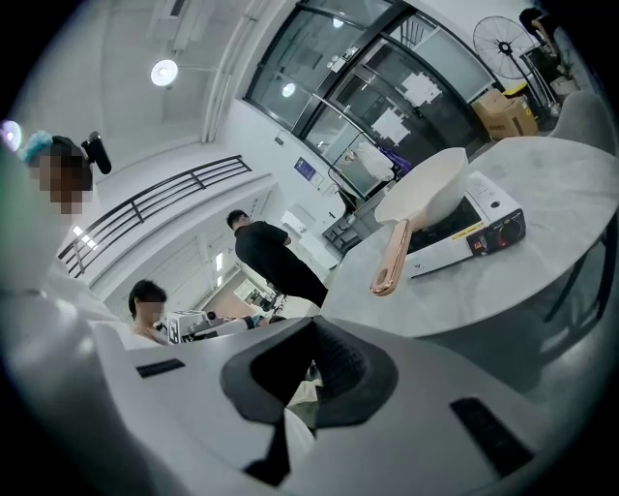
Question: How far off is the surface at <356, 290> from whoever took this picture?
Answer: 22.4 inches

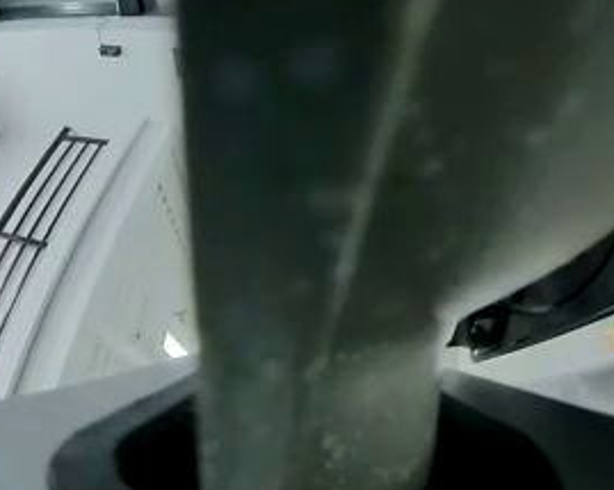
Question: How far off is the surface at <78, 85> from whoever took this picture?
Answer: 104.0 inches

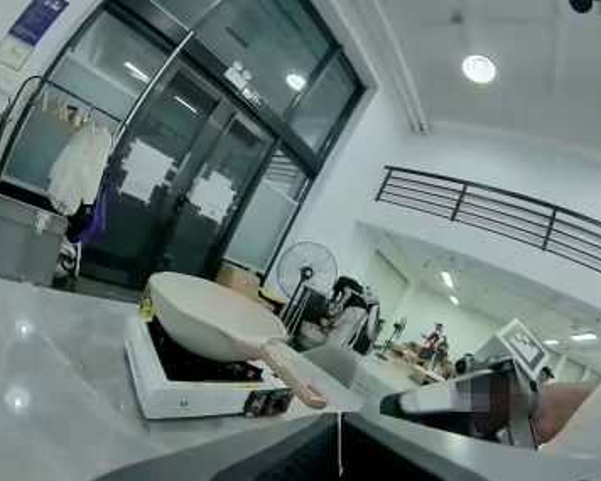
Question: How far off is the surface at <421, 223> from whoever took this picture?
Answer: 157.9 inches

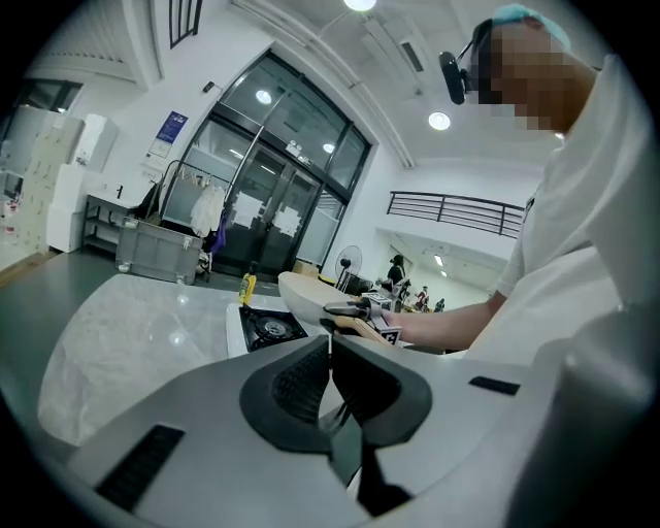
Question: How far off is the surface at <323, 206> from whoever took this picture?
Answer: 138.0 inches

